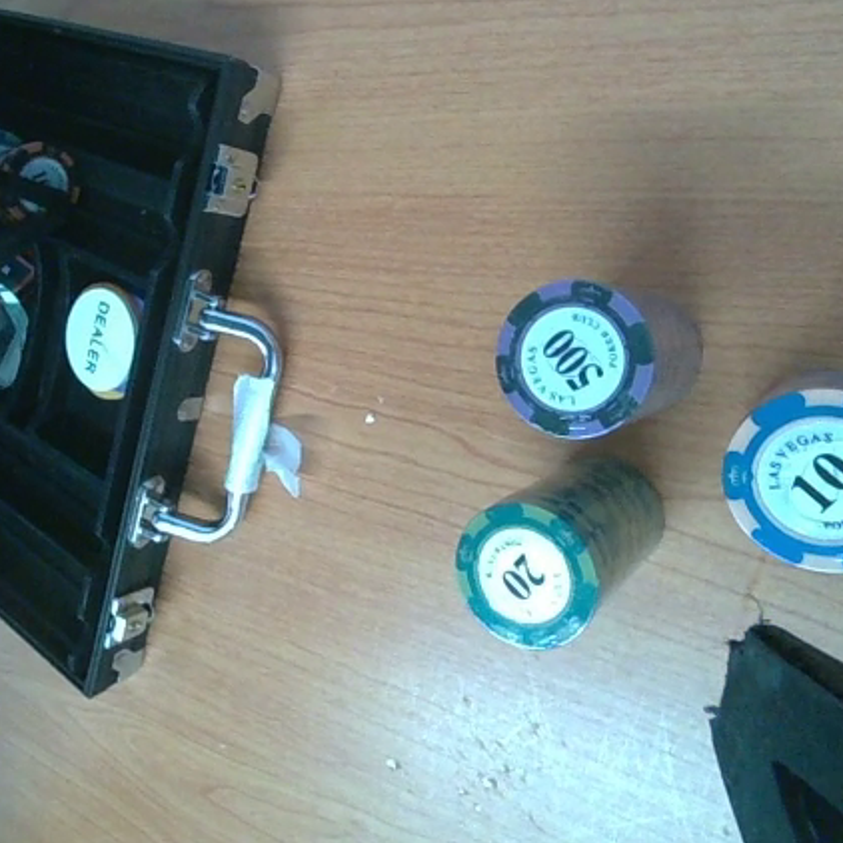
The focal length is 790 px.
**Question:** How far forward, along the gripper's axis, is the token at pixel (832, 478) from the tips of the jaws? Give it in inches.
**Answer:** 2.8 inches forward.

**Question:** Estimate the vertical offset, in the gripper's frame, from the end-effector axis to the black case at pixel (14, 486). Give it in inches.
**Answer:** Go 6.3 inches down.

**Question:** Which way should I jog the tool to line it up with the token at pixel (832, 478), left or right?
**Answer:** Right.

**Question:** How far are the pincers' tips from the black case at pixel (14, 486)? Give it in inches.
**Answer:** 14.6 inches from the fingertips.

